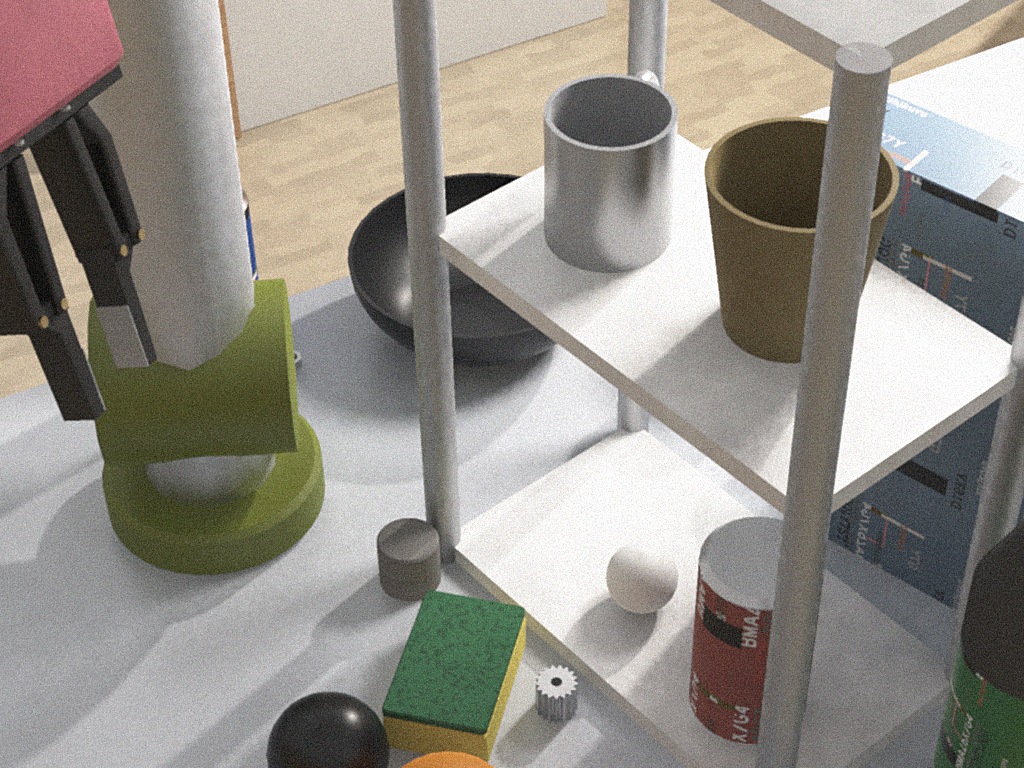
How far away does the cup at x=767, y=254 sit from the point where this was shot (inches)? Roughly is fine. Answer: About 36in from the camera.
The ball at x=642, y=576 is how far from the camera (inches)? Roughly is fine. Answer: Roughly 45in from the viewpoint.
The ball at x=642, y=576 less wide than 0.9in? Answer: no
